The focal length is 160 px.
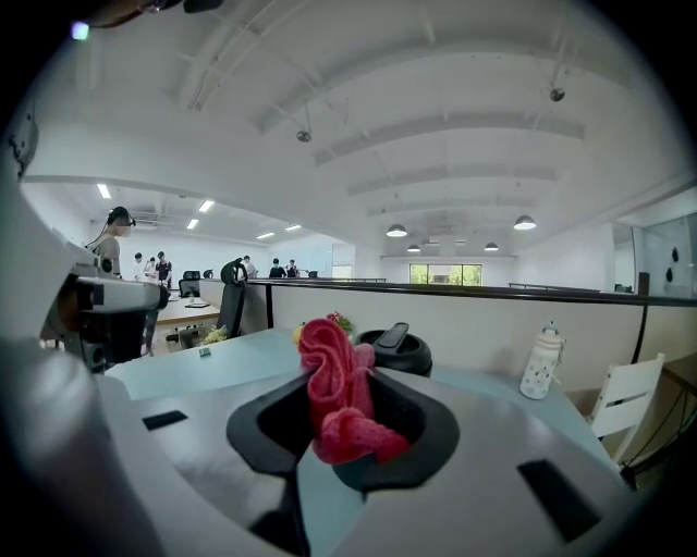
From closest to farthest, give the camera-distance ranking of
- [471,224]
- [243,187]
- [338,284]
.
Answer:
[338,284] < [243,187] < [471,224]

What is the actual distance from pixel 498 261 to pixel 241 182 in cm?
697.5

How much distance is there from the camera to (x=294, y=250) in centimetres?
542.9

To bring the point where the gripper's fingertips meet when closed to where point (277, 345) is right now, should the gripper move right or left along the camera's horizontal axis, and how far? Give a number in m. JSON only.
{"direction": "left", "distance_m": 0.289}

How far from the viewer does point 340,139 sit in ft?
8.362

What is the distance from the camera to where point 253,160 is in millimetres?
2050

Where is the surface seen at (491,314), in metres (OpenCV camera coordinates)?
(0.425, 0.093, 0.395)

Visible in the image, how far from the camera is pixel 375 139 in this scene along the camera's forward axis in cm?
250.5

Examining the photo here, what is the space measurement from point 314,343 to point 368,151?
155.44 inches

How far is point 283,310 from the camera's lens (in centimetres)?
84.5

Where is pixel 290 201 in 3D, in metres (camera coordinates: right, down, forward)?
(-1.108, -1.563, 2.849)

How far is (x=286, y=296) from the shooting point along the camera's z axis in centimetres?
82.8

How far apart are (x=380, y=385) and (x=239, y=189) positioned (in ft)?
9.668

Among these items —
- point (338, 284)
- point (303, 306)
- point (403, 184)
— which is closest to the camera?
point (338, 284)

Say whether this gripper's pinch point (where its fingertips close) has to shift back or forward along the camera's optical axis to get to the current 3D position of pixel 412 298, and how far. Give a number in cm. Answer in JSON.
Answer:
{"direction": "forward", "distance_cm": 41.2}

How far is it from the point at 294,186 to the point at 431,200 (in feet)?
12.113

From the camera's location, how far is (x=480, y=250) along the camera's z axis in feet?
15.060

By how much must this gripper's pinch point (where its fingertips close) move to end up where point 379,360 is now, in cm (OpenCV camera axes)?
(3.5, 1.6, 3.3)

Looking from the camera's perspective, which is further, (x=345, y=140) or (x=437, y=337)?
(x=345, y=140)

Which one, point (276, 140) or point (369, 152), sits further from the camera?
point (369, 152)

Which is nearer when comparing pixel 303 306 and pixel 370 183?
pixel 303 306

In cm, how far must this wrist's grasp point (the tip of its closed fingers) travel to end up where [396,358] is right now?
6.1

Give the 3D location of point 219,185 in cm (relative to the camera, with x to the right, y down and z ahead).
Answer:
(-180.5, -137.9, 175.3)

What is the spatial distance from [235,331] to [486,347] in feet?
3.585

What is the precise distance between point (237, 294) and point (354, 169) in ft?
12.719

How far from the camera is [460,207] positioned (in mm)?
3855

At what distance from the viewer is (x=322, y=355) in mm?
91
